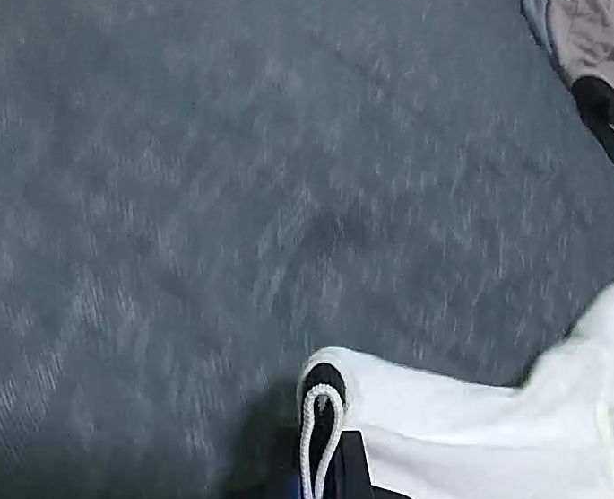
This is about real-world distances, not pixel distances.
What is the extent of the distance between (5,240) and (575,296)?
274 millimetres

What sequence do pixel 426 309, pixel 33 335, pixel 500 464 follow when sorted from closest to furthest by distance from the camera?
pixel 33 335 → pixel 500 464 → pixel 426 309

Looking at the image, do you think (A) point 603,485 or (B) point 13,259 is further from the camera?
(A) point 603,485

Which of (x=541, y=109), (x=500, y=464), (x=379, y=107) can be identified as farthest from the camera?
(x=541, y=109)

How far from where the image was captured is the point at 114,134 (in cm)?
16.3

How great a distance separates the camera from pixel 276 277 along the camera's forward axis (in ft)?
0.56

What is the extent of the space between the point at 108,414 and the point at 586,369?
21.2 centimetres

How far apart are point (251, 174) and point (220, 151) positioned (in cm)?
1.4

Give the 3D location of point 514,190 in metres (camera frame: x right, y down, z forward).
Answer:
(0.117, -0.035, 0.292)

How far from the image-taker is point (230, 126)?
19.4 centimetres

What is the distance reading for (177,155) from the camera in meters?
0.17

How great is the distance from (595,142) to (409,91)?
0.26 m

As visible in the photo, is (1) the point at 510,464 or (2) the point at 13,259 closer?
(2) the point at 13,259

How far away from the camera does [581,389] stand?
21.8 cm

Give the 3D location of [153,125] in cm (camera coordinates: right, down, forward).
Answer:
(-5.1, -4.2, 17.4)

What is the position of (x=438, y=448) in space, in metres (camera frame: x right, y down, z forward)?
(0.040, 0.060, 0.154)

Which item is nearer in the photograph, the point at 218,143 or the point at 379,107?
the point at 218,143

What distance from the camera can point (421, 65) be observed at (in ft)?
1.00

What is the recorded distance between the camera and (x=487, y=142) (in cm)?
30.2

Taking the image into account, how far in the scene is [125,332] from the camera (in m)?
0.13

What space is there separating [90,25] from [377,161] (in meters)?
0.13

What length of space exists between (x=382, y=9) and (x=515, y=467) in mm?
272

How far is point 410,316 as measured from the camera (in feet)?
0.64
